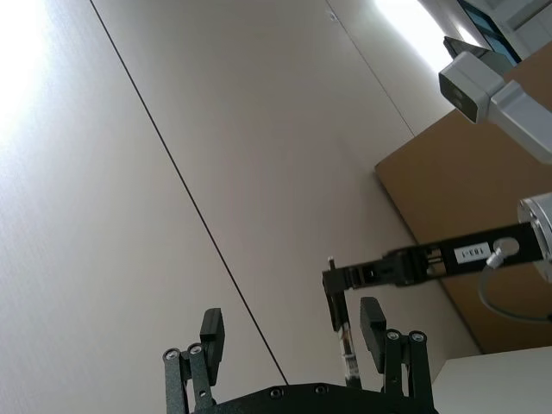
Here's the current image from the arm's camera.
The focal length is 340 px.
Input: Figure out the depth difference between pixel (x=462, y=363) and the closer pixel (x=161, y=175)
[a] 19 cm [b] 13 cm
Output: [a]
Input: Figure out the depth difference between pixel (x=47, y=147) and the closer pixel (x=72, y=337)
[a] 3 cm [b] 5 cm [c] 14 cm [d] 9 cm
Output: [d]
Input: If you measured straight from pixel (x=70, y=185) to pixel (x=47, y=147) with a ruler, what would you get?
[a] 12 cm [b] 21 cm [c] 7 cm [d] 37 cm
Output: [c]
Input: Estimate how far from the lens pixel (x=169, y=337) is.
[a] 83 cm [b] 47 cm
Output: [b]
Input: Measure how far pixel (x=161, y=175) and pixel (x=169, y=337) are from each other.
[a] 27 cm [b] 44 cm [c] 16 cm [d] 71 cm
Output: [a]
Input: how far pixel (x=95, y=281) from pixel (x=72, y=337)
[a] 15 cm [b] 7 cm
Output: [b]
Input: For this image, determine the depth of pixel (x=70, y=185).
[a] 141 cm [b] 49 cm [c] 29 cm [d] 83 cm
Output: [b]
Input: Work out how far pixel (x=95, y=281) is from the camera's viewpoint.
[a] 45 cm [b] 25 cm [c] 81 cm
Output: [a]
